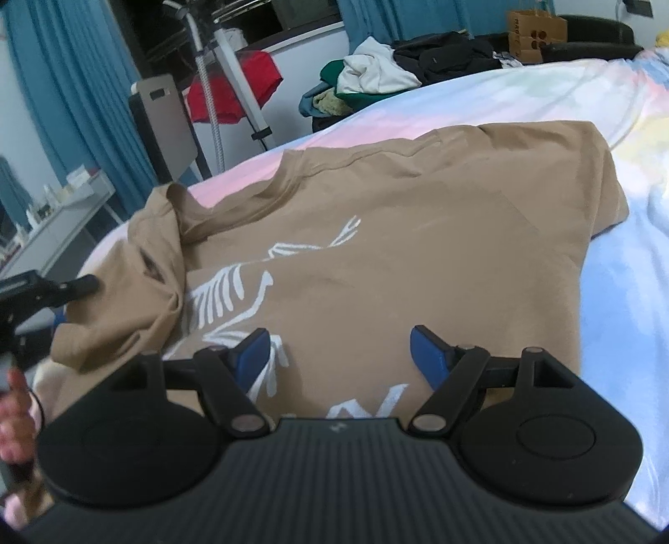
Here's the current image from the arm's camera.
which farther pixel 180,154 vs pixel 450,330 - pixel 180,154
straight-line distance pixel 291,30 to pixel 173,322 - 166.4 centimetres
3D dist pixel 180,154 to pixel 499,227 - 105.3 centimetres
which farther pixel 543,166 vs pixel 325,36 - pixel 325,36
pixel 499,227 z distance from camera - 17.0 centimetres
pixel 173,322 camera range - 19.9 centimetres
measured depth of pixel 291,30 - 127.1 centimetres
